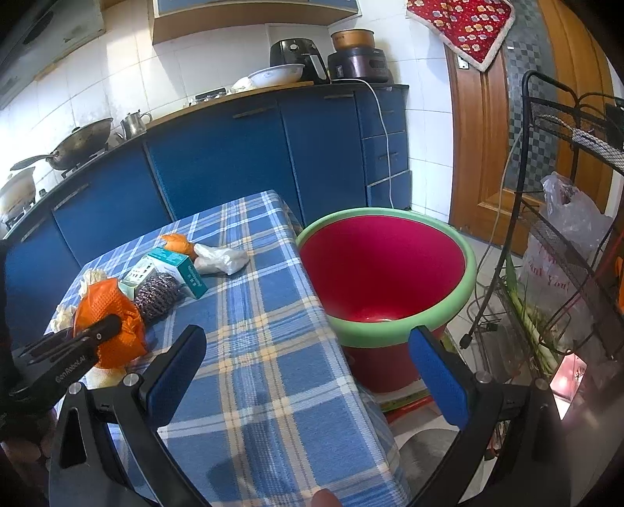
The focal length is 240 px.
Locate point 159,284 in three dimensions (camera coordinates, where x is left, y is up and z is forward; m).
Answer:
(0.166, -0.029, 0.226)

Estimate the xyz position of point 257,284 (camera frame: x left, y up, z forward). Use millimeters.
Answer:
(55, -28, 247)

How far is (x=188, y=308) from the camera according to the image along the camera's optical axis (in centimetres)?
23.7

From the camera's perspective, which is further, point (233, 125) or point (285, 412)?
point (233, 125)

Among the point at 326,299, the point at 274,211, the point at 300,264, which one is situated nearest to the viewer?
the point at 300,264

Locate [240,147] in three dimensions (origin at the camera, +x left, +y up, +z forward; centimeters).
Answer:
(22.6, 36.1, 69.6)

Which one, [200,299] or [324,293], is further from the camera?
[324,293]

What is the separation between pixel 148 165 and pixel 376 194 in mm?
1026

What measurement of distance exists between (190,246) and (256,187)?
557 mm

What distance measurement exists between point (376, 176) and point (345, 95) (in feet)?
1.464

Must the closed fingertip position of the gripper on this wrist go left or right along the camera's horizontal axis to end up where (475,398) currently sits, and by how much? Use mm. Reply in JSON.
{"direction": "right", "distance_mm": 50}

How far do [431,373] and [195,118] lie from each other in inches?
30.69

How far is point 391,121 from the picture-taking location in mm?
1031

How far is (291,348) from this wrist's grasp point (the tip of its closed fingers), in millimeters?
60

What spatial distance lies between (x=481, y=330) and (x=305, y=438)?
737 mm

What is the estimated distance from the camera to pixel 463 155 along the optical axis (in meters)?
0.883

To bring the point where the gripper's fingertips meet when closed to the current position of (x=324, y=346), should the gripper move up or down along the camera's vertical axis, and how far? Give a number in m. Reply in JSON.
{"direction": "down", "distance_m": 0.030}

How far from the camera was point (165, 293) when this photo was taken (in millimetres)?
228

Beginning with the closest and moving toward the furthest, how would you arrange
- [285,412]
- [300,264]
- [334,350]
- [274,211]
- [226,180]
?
[285,412] < [334,350] < [300,264] < [274,211] < [226,180]

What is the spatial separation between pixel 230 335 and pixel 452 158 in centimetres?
124.0

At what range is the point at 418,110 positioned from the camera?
100.2cm

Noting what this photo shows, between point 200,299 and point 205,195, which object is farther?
point 205,195

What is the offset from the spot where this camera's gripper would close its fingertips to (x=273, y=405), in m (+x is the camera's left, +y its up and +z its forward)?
(0.025, -0.064, 0.011)

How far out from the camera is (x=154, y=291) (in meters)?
0.219

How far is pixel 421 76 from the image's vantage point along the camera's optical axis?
855 millimetres

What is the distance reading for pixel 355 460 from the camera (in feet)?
0.330

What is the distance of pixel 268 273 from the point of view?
10.17 inches
